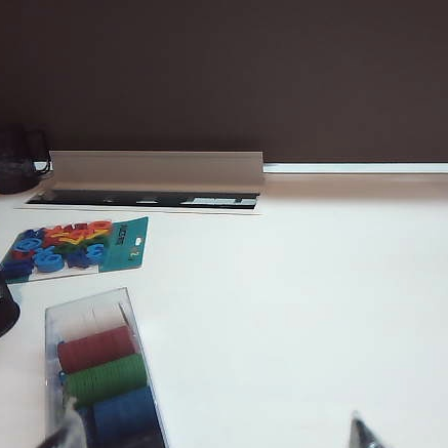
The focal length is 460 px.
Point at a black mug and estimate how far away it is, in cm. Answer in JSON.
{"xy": [3, 146], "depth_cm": 75.3}
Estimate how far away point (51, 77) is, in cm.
75.2
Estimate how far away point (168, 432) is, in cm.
35.6
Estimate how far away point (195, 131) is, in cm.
76.3
